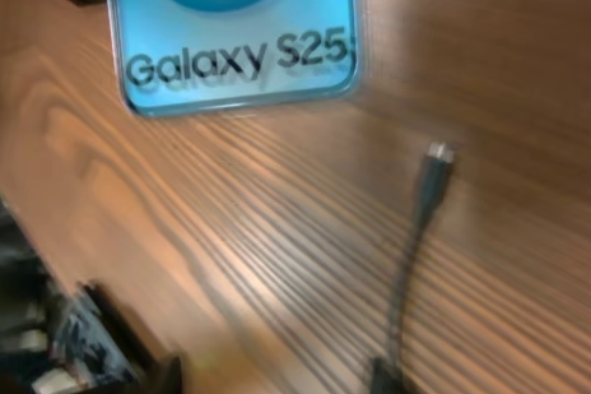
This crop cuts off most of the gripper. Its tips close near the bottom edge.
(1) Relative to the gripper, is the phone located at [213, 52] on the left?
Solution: Yep.
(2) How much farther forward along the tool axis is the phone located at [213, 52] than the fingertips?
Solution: About 4.9 centimeters.
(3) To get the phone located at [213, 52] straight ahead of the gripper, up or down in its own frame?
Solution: Up.
